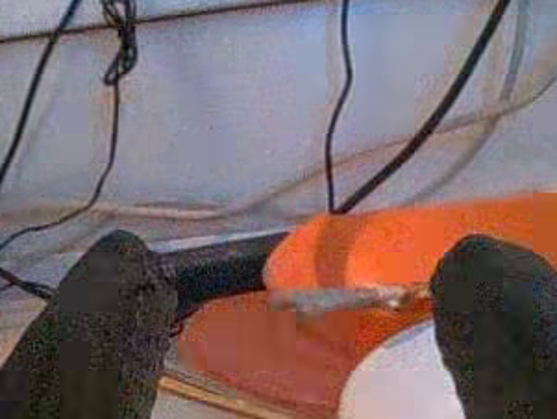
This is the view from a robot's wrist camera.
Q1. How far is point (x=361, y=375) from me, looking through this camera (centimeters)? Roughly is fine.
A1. The camera is 22 centimeters from point (x=361, y=375).

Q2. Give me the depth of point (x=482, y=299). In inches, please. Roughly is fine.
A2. Roughly 4 inches from the viewpoint.

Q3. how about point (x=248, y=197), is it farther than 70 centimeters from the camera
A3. no

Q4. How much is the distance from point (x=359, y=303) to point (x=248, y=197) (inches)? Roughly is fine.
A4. My estimate is 10 inches.

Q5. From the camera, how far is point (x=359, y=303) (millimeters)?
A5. Maybe 308 millimeters.

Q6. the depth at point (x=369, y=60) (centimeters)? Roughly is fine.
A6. Roughly 53 centimeters.

